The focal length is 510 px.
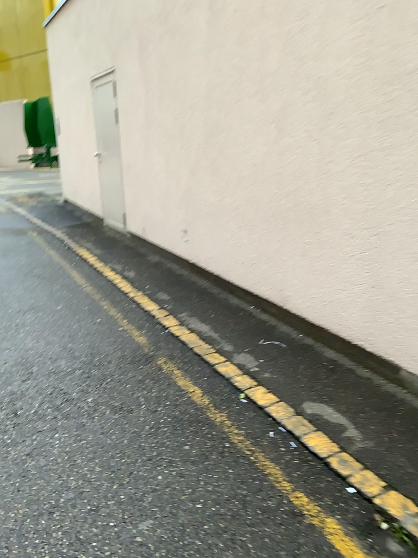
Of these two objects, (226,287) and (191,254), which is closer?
(226,287)

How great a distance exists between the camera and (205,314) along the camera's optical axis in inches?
158

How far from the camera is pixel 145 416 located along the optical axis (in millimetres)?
2641

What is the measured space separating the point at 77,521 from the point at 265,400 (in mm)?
1210

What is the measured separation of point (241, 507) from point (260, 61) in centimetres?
288

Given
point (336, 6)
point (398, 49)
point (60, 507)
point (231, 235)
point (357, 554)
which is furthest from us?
point (231, 235)

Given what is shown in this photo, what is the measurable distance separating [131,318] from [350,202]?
1965 millimetres

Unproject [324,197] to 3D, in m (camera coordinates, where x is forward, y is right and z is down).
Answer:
(3.14, 0.72, -0.51)

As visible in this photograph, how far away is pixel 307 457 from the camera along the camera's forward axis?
2.29 m

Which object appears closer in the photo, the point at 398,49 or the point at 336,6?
the point at 398,49

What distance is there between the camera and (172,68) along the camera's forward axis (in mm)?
4886

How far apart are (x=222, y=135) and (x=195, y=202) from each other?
0.79 meters

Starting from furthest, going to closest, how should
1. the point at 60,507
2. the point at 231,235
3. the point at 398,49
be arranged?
the point at 231,235 > the point at 398,49 > the point at 60,507

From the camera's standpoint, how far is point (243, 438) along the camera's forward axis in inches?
96.7

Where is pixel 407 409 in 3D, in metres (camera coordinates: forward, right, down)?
(2.58, 1.01, 0.66)

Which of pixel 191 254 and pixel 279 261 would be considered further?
pixel 191 254

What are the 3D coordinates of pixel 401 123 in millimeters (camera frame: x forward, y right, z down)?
(2543, 965, -782)

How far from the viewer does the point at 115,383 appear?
9.80 feet

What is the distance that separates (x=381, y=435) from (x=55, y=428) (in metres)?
1.58

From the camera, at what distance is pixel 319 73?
3013 mm

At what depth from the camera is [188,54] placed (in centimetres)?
452

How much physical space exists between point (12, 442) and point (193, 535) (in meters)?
1.03

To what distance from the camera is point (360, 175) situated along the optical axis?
2.84 meters
